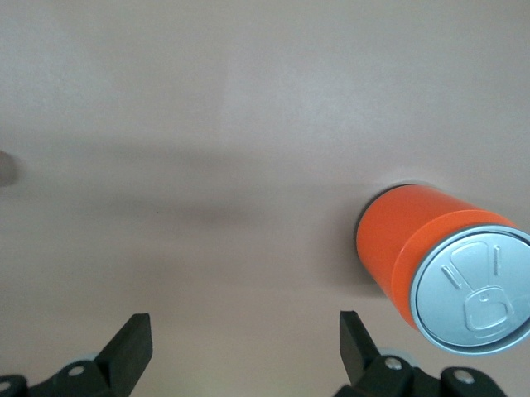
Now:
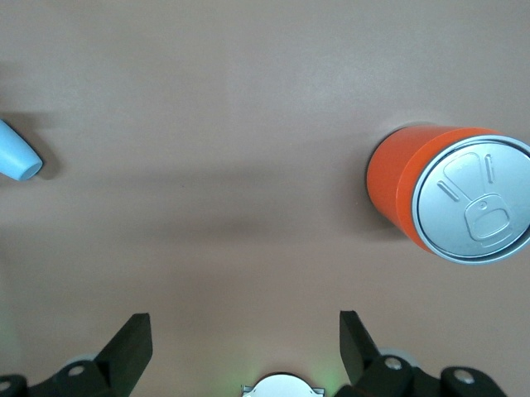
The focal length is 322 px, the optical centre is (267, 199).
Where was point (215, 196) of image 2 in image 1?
[191, 228]
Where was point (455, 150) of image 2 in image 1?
[465, 235]
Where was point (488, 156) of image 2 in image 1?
[497, 248]
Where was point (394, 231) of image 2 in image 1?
[375, 289]
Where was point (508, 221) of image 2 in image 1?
[506, 315]
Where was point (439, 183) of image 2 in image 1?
[443, 268]
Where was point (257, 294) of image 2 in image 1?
[222, 337]
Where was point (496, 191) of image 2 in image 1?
[499, 284]
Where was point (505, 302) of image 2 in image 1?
hidden
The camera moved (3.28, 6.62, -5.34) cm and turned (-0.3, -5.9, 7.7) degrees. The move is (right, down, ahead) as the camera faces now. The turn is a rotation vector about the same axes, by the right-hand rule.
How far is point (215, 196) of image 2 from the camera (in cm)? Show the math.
Match in image 1: (191, 228)
Lens distortion: small
With the camera's turn undone = (191, 228) rotated by (0.3, 5.9, -7.7) degrees = (230, 233)
Shift in y = 233 - 196 = 37 px
Pixels from centre = 233 - 199 = 34 px
Depth = (focal length · move down - pixels from centre · move ahead) / shift = (322 · 6.62 - 34 · (-5.34)) / 37 = (2131.64 - (-181.56)) / 37 = 2313.2 / 37 = 62.5 cm
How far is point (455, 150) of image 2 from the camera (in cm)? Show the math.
Match in image 1: (465, 235)
Lens distortion: small
With the camera's turn undone = (465, 235) rotated by (0.3, 5.9, -7.7) degrees = (517, 205)
Shift in x = 517 - 455 = 62 px
Pixels from centre = 517 - 267 = 250 px
Depth = (focal length · move right - pixels from centre · move ahead) / shift = (322 · 3.28 - 250 · (-5.34)) / 62 = (1056.16 - (-1335)) / 62 = 2391.16 / 62 = 38.6 cm
